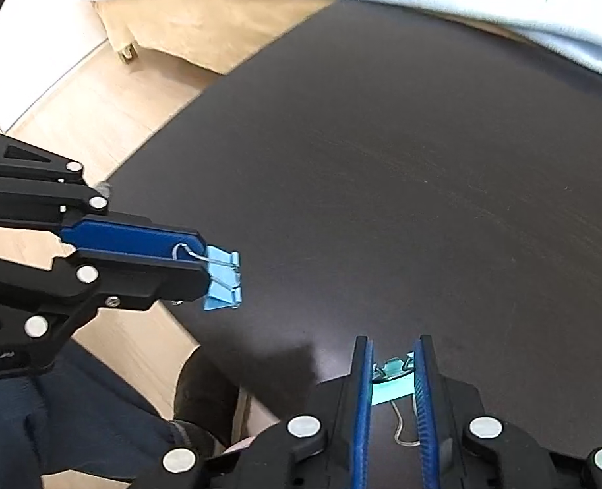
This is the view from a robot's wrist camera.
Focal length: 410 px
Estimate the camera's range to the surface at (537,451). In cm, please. 6.3 cm
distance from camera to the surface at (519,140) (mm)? 260 mm
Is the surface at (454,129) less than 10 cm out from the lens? no
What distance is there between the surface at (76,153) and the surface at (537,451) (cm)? 142.0 cm
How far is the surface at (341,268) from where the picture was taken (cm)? 24.3 cm
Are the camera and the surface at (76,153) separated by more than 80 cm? yes
